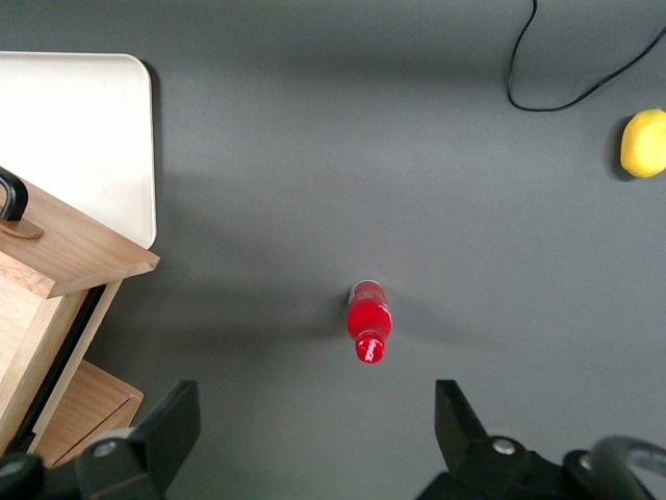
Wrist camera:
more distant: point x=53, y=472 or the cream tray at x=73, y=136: The cream tray at x=73, y=136
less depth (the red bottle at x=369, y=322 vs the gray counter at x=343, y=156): The red bottle
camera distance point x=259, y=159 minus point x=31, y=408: 20.2 centimeters
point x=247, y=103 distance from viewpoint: 53.7 centimeters
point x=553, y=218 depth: 54.1 centimeters
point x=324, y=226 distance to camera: 55.8 centimeters
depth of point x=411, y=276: 56.3 centimeters
